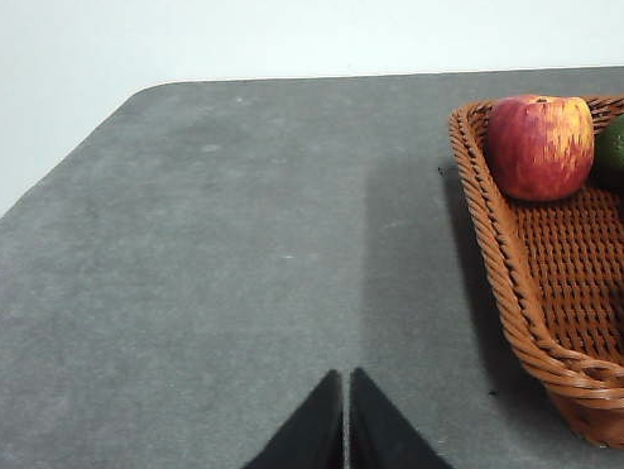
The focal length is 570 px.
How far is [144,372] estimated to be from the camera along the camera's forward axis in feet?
0.975

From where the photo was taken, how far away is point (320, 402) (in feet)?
0.343

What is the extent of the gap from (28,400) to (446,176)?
32.8 cm

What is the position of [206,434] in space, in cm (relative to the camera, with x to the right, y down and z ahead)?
(-4.7, 9.0, 26.0)

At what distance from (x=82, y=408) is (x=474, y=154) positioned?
0.844 ft

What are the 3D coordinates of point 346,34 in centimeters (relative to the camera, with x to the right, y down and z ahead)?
(4.1, -23.5, 68.2)

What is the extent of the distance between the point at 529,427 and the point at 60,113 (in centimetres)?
70.3

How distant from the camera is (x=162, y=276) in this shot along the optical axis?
37.0 cm

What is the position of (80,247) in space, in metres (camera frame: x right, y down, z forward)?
(-0.159, 0.009, 0.406)

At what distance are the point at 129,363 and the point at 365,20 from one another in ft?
1.675

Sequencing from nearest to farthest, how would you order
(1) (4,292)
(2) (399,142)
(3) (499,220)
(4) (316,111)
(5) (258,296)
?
(3) (499,220) < (5) (258,296) < (1) (4,292) < (2) (399,142) < (4) (316,111)

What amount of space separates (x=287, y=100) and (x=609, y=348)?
472 mm

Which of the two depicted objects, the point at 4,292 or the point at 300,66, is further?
the point at 300,66

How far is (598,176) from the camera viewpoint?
1.291 ft

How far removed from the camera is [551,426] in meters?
0.247

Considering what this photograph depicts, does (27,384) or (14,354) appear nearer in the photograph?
(27,384)

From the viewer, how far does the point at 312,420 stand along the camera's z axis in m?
0.098

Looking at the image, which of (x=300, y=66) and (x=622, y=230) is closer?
(x=622, y=230)

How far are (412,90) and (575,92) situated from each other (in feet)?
0.577

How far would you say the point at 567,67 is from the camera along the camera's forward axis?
686mm

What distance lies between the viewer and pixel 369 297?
0.334m

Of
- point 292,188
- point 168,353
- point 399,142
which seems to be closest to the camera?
point 168,353

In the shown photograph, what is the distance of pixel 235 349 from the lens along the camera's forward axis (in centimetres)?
30.6
